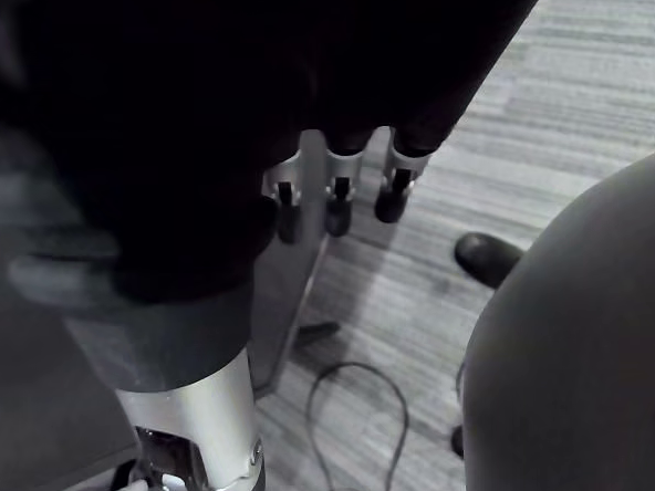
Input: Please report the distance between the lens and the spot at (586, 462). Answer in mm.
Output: Approx. 98 millimetres.
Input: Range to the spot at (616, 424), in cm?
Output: Approx. 9.3 centimetres.
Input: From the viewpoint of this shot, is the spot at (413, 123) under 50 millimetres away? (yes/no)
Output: No.
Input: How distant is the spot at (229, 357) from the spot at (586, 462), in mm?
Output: Approx. 113 millimetres.
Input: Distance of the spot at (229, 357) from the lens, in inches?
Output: Approx. 4.1 inches.
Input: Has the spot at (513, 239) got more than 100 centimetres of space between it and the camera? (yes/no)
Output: No.
